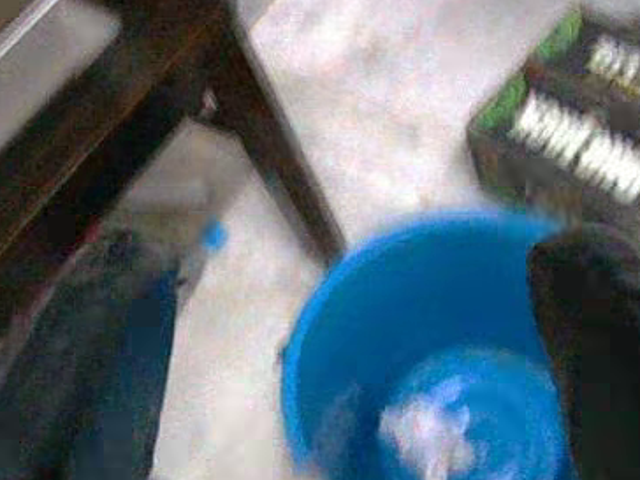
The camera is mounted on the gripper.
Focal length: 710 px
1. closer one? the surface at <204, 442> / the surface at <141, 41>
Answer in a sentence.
When the surface at <204, 442> and the surface at <141, 41> are compared by distance to the camera, the closer is the surface at <141, 41>.
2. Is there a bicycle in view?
No, there isn't.
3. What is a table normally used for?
It is normally used for holding things on its flat top.
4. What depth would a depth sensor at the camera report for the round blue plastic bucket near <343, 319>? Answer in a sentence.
From where the picture was taken, the round blue plastic bucket near <343, 319> is about 60.0 cm away.
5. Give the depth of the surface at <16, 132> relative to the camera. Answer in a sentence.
In this image, the depth of the surface at <16, 132> is roughly 46.7 cm.
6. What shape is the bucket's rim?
Round
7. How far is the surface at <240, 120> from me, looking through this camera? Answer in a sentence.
The photo places the surface at <240, 120> at a depth of 59.8 cm.
